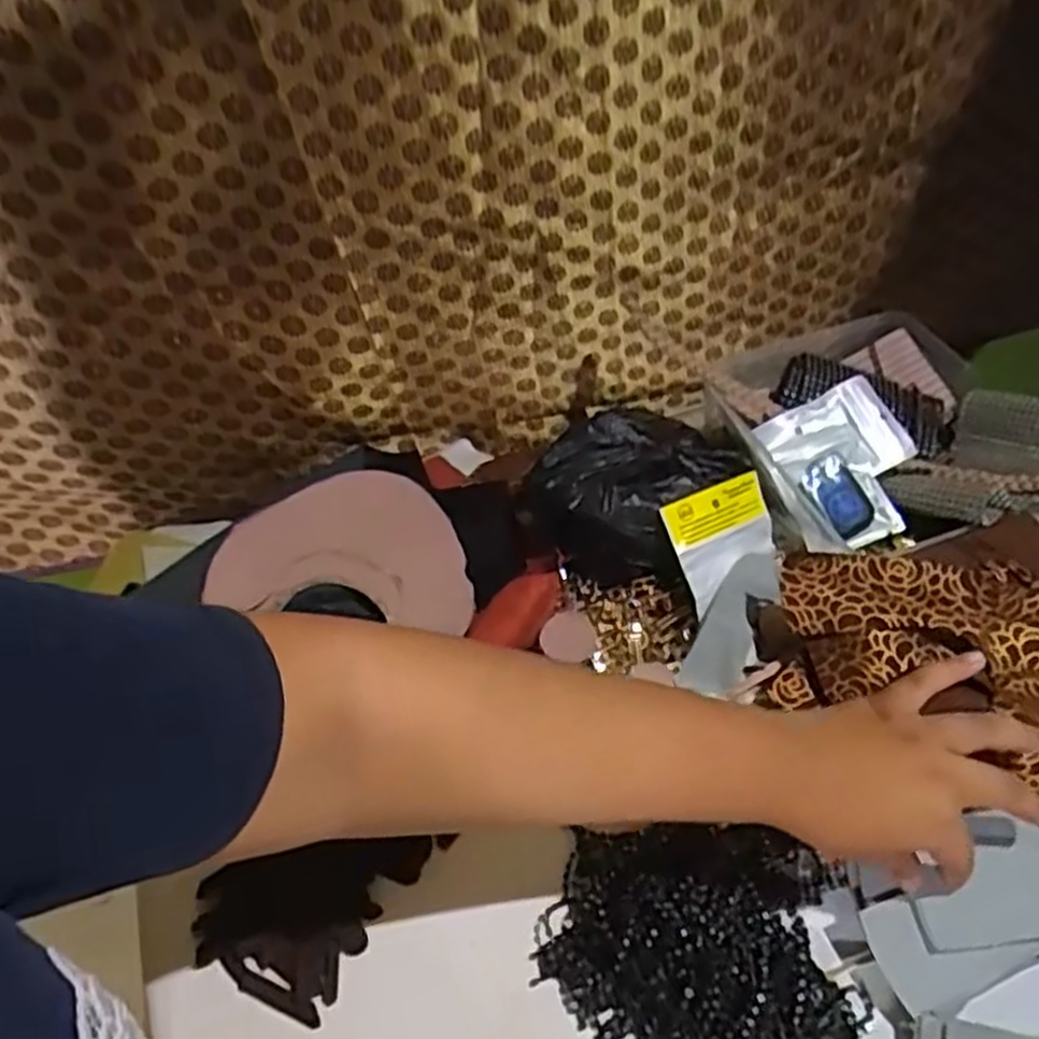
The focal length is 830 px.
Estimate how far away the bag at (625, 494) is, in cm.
55.8
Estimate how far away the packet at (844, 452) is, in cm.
57.6
